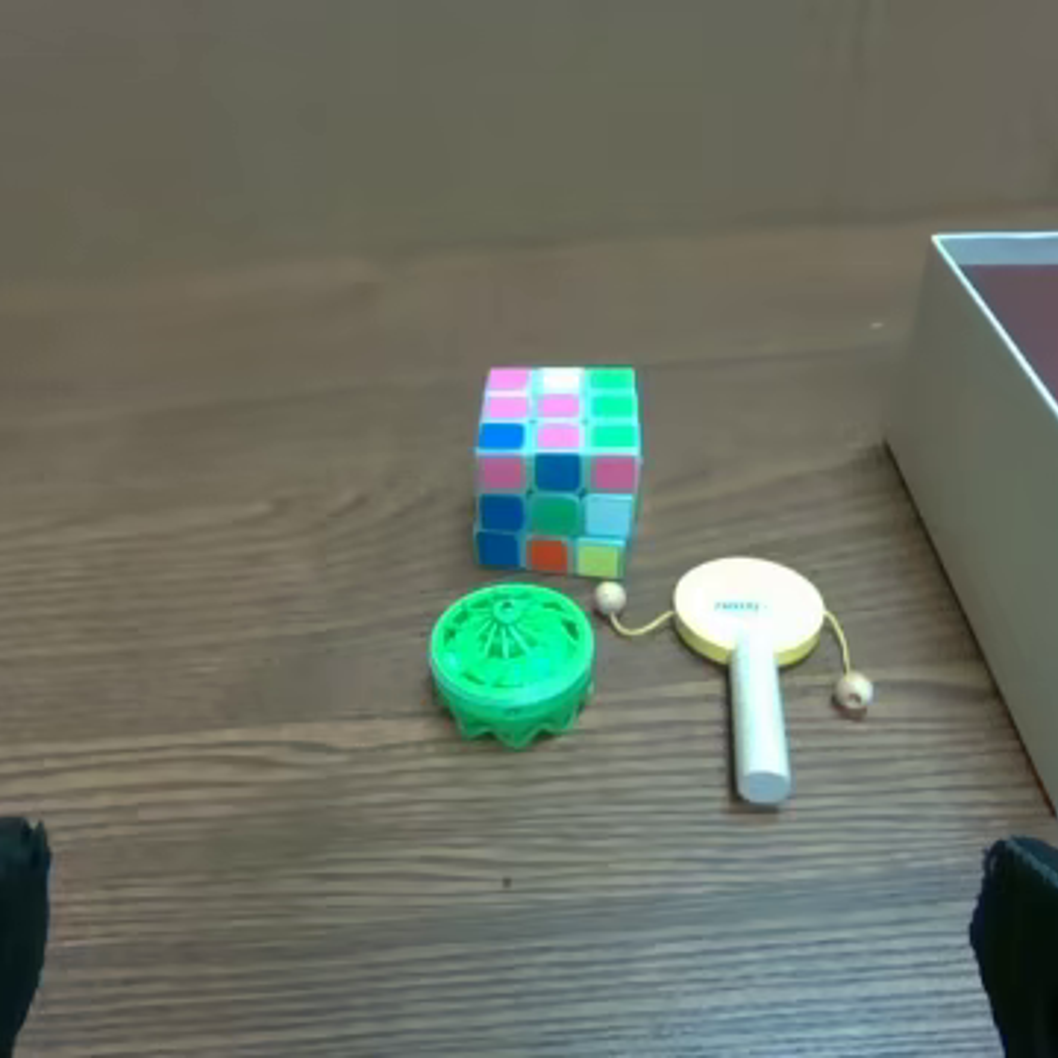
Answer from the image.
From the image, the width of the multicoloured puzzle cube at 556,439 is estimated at 5.6 cm.
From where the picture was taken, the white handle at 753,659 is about 30.6 cm away.
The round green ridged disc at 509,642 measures 4.9 cm across.
